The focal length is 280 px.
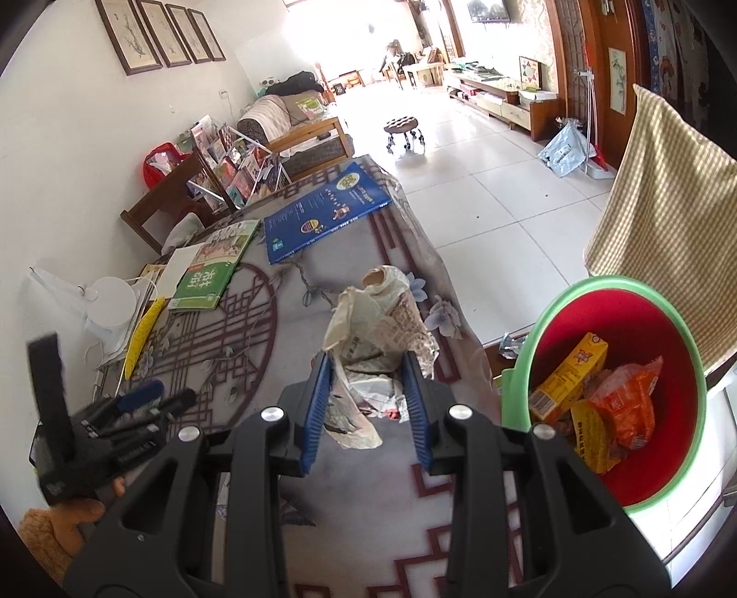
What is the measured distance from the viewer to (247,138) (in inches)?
63.94

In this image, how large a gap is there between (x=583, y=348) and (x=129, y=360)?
2.733ft

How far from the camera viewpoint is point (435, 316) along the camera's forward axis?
1.092ft

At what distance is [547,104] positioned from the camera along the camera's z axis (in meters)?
1.57

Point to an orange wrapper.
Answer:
(628, 405)

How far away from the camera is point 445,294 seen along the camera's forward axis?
35.4cm

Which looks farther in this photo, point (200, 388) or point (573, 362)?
point (200, 388)

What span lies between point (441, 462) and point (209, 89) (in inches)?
103.33

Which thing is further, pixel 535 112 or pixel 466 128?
pixel 466 128

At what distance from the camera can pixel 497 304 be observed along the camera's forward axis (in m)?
1.12

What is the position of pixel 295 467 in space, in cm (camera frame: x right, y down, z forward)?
(-2.0, 5.0, 6.7)

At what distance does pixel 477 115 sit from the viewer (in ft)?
8.04

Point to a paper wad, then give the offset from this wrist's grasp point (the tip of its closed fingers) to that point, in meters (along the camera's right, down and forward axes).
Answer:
(378, 340), offset (0.004, -0.014, -0.007)

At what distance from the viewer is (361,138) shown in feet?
9.11

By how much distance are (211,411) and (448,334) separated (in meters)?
0.35

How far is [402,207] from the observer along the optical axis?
506 mm

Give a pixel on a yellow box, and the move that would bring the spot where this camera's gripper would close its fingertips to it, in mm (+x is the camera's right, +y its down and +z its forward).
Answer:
(569, 375), offset (233, 64, 125)

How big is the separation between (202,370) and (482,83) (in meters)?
3.12

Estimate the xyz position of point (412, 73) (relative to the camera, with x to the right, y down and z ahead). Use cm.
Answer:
(71.0, -334.5, 343.9)

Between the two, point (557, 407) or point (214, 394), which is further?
point (214, 394)
